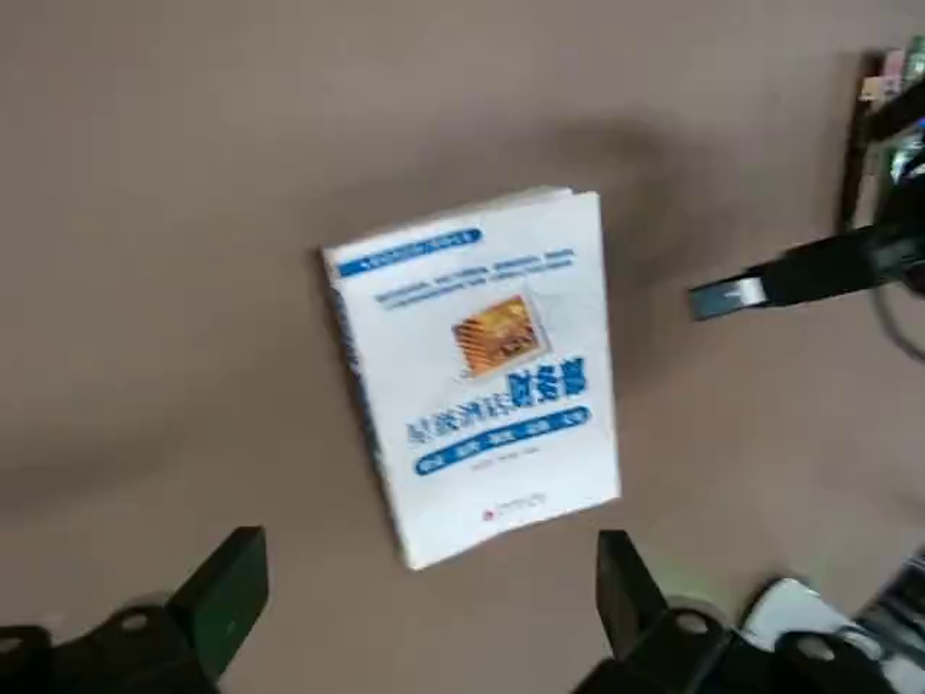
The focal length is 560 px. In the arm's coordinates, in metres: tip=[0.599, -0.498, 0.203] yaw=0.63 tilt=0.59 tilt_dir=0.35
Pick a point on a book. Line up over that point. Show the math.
Book: pixel (473, 307)
Going straight down, the gripper lands at: (263, 360)
Offset right in the image: about 0.125 m
Offset up in the image: about 0.022 m
Image right, in the arm's axes = (cos(yaw), sin(yaw)) = (cos(0.63), sin(0.63)) = (0.808, 0.589)
Image up, in the arm's axes = (-sin(yaw), cos(yaw)) = (-0.589, 0.808)
Move = offset right * image right + offset up * image up = 0.125 * (0.808, 0.589) + 0.022 * (-0.589, 0.808) = (0.088, 0.091) m
New position = tip + move = (0.599, -0.498) + (0.088, 0.091) = (0.687, -0.407) m
Distance to move = sqrt(0.088^2 + 0.091^2) = 0.127 m
Already lined up (within 0.02 m)? 0.127 >= 0.02, so no
